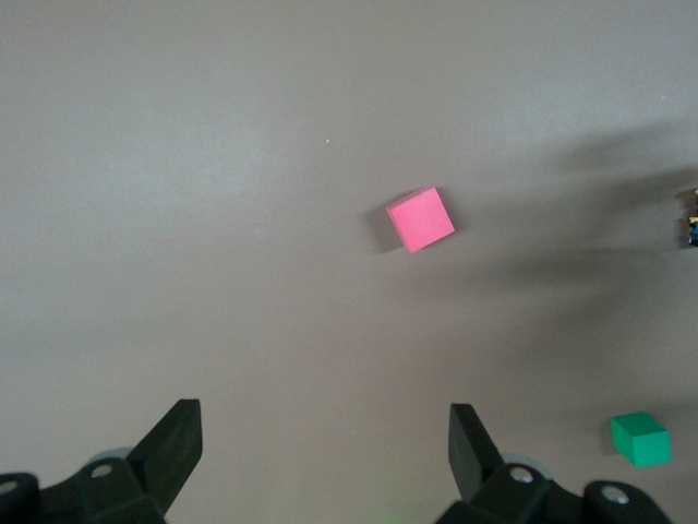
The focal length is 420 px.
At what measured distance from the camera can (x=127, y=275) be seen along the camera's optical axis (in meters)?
0.577

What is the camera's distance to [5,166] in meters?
0.546

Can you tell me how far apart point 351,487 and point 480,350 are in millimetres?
288

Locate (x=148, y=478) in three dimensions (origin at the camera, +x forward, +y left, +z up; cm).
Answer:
(11.5, 5.6, -5.8)

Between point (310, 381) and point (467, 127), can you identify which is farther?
point (310, 381)

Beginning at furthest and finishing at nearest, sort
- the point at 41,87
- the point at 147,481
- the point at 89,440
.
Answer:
the point at 89,440, the point at 41,87, the point at 147,481

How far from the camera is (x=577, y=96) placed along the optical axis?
53.6cm

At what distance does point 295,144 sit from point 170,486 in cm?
47.4

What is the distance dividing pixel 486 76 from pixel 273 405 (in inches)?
21.02

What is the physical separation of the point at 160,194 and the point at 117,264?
0.380 feet

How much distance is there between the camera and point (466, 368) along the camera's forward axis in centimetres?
60.8

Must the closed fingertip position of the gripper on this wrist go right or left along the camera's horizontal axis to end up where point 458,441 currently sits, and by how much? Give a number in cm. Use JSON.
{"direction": "right", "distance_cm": 4.5}

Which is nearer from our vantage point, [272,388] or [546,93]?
[546,93]

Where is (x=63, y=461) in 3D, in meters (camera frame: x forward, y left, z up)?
(0.633, 0.436, -0.293)

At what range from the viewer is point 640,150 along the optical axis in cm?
55.0

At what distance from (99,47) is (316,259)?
1.236 ft

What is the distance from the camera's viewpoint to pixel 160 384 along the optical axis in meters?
0.610

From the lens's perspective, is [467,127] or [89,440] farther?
[89,440]

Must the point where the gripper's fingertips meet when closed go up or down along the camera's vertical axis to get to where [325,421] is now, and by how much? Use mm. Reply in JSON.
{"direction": "down", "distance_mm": 167}

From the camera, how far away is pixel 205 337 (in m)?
0.596

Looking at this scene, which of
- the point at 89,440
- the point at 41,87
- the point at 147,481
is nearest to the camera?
the point at 147,481

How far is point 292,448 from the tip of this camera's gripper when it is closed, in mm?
518

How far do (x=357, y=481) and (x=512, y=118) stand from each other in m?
0.565

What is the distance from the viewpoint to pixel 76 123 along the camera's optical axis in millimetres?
537

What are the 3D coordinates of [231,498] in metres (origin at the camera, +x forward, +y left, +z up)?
(0.648, 0.186, -0.357)

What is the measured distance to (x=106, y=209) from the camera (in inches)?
22.00

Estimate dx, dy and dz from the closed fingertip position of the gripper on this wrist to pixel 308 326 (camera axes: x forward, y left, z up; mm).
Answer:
(429, 52, -22)
